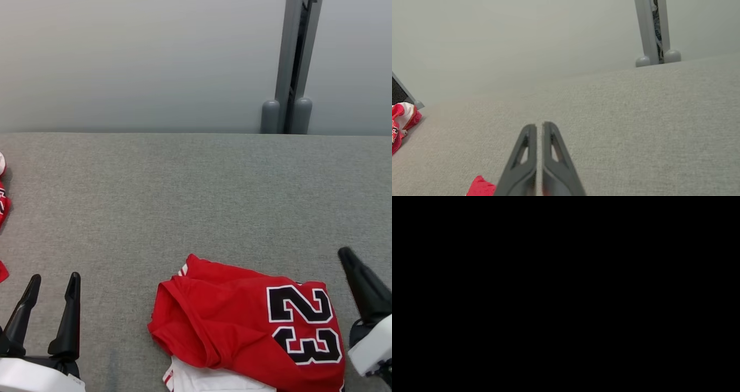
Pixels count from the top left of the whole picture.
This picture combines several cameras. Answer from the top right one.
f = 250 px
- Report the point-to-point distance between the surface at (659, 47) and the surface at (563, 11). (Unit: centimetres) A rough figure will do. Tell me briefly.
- Just about 27 cm.
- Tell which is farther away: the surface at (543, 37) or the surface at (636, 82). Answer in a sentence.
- The farther one is the surface at (543, 37).
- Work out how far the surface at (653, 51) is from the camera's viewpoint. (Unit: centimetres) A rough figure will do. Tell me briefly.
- Close to 70 cm.
